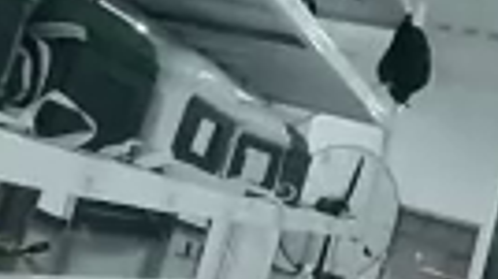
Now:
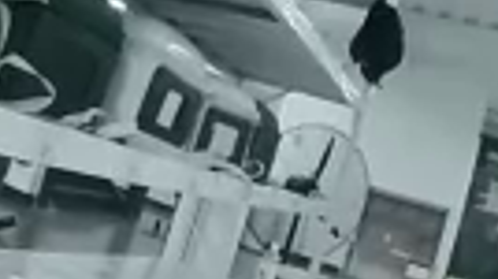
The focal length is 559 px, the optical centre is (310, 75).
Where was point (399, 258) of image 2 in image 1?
[431, 276]
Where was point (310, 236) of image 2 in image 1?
[342, 256]
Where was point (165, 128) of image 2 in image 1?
[200, 156]
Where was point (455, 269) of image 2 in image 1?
out of view
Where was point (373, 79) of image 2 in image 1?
[401, 99]
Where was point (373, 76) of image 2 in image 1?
[401, 96]
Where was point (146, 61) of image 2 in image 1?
[180, 91]
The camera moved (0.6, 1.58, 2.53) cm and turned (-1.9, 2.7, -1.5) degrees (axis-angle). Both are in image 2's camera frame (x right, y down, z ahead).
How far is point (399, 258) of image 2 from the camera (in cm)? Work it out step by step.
Match in image 1: (431, 276)
Lens distortion: too large to triangulate
Depth ≈ 525.8 cm
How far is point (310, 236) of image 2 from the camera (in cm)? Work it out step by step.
Match in image 1: (342, 256)
Lens distortion: small
Corrected for the turn = (342, 256) rotated by (1.9, -2.7, 1.5) degrees = (311, 236)
Disparity in x = 311 − 310 = 1 px, too small to triangulate
Depth ≈ 308.1 cm
